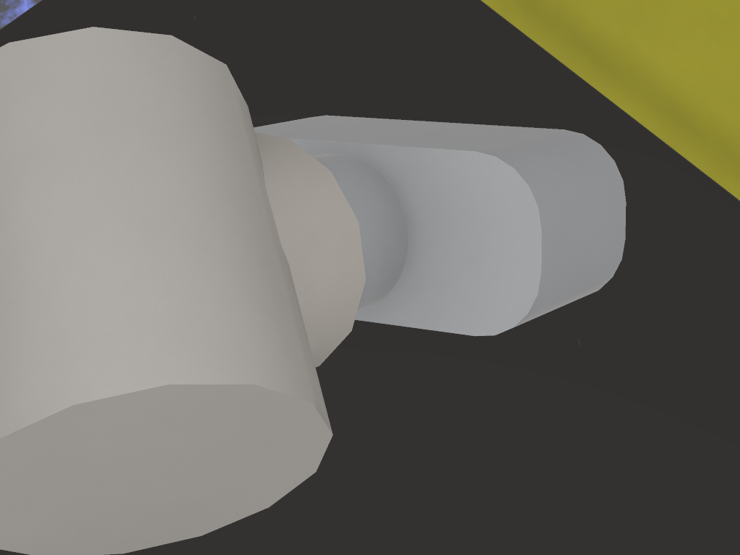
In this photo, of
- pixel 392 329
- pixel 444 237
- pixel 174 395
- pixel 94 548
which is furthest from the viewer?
pixel 392 329

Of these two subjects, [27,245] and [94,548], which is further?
[94,548]

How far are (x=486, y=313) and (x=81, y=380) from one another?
17.4cm

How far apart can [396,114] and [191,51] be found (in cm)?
70.8

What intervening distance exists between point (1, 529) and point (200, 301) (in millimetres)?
87

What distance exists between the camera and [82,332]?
0.40 m

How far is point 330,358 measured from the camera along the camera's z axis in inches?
42.01

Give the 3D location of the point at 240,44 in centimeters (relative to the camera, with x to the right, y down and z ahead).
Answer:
(-9.2, -16.5, 119.0)

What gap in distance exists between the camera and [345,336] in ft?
1.65

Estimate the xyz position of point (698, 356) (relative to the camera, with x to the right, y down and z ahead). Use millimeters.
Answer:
(210, 51, 1073)

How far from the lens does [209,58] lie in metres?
0.47

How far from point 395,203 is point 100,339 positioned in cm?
16.0

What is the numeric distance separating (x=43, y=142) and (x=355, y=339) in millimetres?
657

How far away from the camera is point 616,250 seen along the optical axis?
1.854 feet

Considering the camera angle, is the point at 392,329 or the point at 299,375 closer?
the point at 299,375

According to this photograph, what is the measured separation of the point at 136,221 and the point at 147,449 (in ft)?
0.19

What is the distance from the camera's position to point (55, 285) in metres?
0.41

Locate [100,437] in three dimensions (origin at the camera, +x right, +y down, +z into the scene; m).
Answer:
(-0.065, 0.039, 0.408)

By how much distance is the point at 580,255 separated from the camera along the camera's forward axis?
54.1 centimetres

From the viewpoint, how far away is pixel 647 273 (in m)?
1.10

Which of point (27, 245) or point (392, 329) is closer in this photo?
point (27, 245)

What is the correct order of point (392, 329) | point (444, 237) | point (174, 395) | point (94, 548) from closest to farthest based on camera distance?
point (174, 395) < point (94, 548) < point (444, 237) < point (392, 329)

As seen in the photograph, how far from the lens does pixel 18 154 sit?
426 mm
